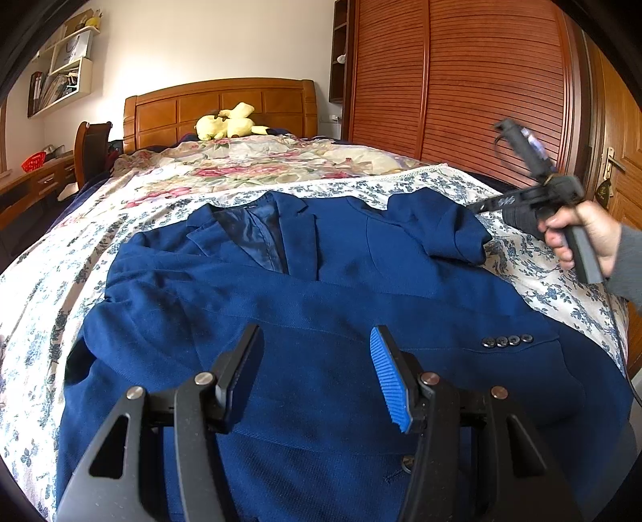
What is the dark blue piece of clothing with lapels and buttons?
Jacket

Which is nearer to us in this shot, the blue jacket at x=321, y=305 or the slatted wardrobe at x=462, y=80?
The blue jacket

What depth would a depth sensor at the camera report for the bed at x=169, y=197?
~53.1 cm

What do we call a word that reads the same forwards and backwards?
It is called a palindrome.

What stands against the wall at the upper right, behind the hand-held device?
A wooden wardrobe

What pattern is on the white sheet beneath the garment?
It has a blue floral and leafy pattern.

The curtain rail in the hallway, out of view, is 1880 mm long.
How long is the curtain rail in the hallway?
The curtain rail in the hallway is 1880 mm long.

